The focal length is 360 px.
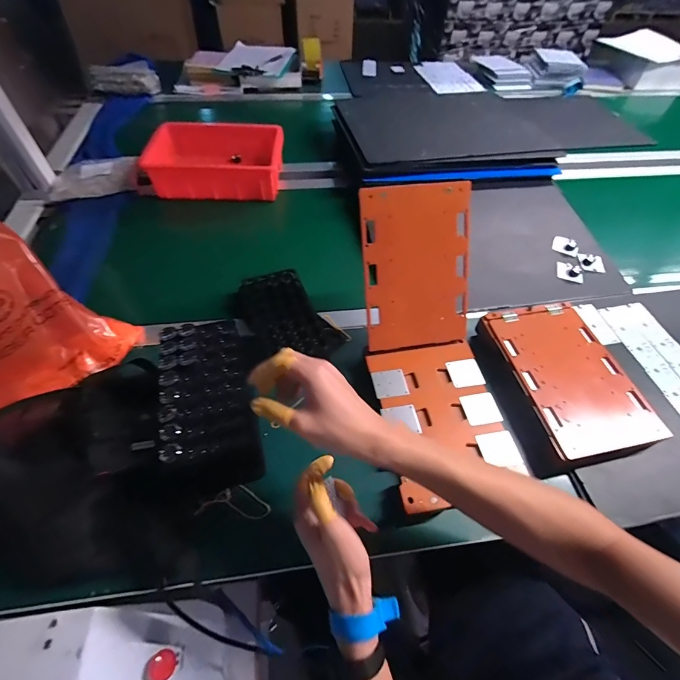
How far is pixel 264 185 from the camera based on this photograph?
0.798 m

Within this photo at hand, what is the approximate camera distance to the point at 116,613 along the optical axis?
0.419 meters

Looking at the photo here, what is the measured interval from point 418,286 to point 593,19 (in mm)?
2285

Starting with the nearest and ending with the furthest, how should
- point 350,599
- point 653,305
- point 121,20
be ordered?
point 350,599, point 653,305, point 121,20

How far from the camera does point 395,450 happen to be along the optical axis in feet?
1.115

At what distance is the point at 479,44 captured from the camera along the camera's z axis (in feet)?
6.499

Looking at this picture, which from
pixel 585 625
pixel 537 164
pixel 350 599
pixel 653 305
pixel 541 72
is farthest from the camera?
pixel 541 72

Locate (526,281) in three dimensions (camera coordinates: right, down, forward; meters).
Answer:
(0.385, -0.120, 0.745)

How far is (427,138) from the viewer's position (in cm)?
109.7

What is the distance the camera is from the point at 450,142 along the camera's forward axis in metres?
1.077

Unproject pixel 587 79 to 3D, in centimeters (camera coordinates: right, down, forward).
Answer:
(81.5, -85.7, 118.7)

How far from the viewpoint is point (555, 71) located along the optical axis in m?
1.199

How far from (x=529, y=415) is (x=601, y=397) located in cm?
11.1

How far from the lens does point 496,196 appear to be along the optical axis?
75.5 cm

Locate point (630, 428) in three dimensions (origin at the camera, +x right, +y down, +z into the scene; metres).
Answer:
(0.392, 0.119, 0.487)

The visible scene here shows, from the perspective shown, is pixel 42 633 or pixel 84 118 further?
pixel 84 118

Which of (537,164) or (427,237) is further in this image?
(537,164)

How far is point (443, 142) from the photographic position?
1087mm

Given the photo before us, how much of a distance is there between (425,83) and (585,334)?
1.126 m

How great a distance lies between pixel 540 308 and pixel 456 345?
162 millimetres

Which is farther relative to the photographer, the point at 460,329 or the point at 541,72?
the point at 541,72

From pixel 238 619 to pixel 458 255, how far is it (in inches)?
23.69

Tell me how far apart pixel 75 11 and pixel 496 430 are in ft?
8.285
